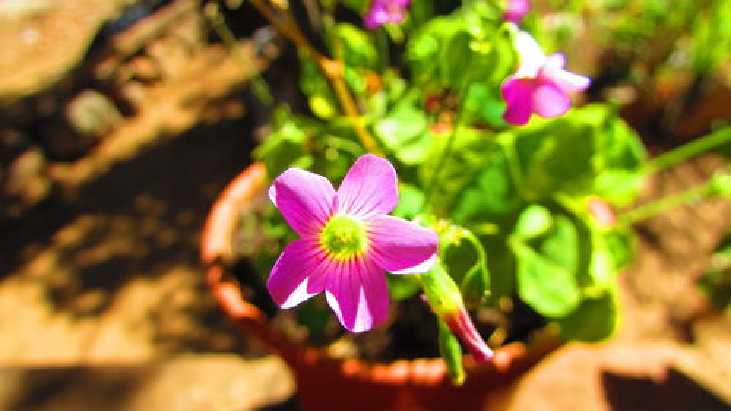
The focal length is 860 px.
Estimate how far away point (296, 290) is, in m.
0.16
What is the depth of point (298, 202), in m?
0.16
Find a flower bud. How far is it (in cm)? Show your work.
Pixel: (453, 310)
Edge pixels: (429, 272), (486, 360)
Size in the image = √((486 − 429)² + (360 − 272)²) = 105 px
Physical size ≈ 2.0 cm
Distance from the camera = focal length × physical size / size in the image = 860 × 2.0 / 105 = 16.4 cm
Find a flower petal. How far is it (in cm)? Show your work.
Pixel: (358, 294)
Edge pixels: (345, 261), (370, 328)
Size in the image = √((370 − 345)² + (328 − 261)²) = 72 px
Physical size ≈ 1.3 cm
Distance from the camera = focal length × physical size / size in the image = 860 × 1.3 / 72 = 15.5 cm
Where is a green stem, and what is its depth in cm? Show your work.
Pixel: (451, 135)
Edge pixels: (427, 204), (471, 54)
Size in the image = √((471 − 427)² + (204 − 54)²) = 156 px
Physical size ≈ 4.0 cm
Distance from the camera = focal length × physical size / size in the image = 860 × 4.0 / 156 = 22.1 cm
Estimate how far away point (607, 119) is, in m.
0.24
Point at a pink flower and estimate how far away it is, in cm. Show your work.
Pixel: (345, 242)
Edge pixels: (351, 167), (360, 331)
Size in the image = √((360 − 351)² + (331 − 167)²) = 164 px
Physical size ≈ 3.0 cm
Distance from the camera = focal length × physical size / size in the image = 860 × 3.0 / 164 = 15.7 cm
